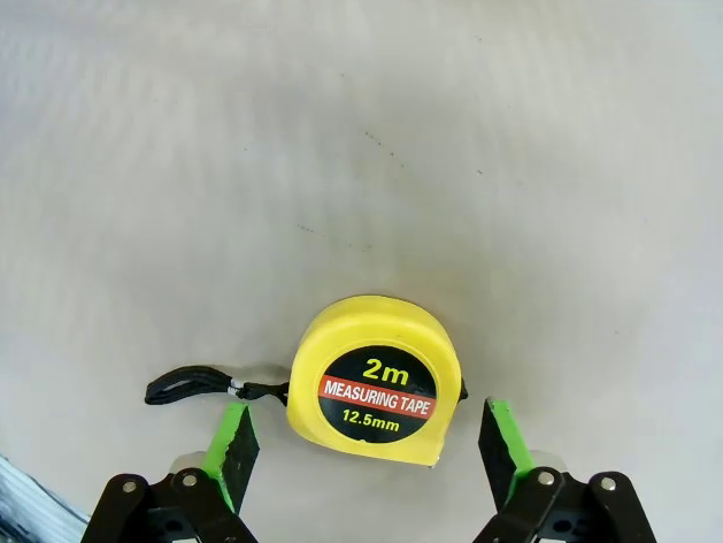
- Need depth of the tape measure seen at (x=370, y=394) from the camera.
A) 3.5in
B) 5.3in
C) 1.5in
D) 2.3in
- B
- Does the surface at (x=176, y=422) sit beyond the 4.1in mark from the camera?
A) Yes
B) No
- A
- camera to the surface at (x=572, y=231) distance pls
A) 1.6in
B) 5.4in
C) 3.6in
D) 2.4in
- B
